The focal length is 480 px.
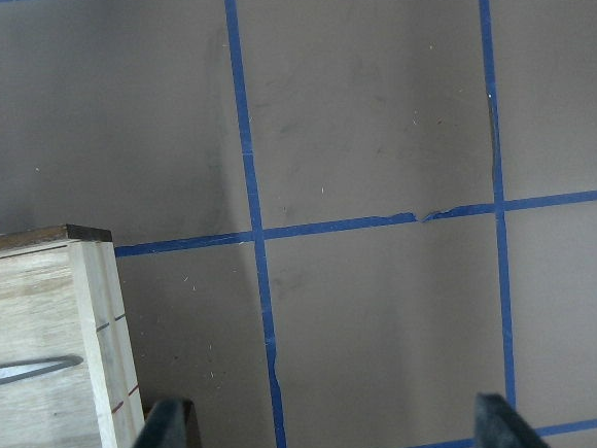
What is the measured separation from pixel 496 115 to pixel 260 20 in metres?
0.241

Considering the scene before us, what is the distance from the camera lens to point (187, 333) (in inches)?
18.03

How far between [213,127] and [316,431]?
31.5 centimetres

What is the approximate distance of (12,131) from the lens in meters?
0.428

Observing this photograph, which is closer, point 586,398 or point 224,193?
point 224,193

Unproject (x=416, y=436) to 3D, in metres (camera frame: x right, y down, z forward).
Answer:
(0.121, 0.218, 0.488)

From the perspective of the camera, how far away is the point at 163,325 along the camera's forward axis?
0.455m

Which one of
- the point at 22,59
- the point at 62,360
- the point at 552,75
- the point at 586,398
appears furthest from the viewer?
the point at 586,398

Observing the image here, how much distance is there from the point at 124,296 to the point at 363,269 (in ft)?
0.759

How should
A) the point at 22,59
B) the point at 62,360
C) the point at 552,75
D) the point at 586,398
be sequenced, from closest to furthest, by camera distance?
the point at 62,360
the point at 22,59
the point at 552,75
the point at 586,398

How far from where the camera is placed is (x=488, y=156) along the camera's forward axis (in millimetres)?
469

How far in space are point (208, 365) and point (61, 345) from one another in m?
0.160

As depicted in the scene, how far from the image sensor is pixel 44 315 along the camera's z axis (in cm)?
33.5

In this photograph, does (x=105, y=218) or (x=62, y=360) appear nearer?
(x=62, y=360)

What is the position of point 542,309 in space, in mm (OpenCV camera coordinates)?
(248, 87, 488)

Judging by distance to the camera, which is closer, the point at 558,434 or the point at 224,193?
the point at 224,193

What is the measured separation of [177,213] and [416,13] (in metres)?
0.291

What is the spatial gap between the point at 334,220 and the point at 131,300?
208mm

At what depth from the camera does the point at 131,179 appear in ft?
1.447

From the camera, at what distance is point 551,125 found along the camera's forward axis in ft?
1.546

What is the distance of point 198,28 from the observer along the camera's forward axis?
434mm

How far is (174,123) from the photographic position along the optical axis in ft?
1.443

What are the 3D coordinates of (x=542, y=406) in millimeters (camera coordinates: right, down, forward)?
(254, 190, 497)
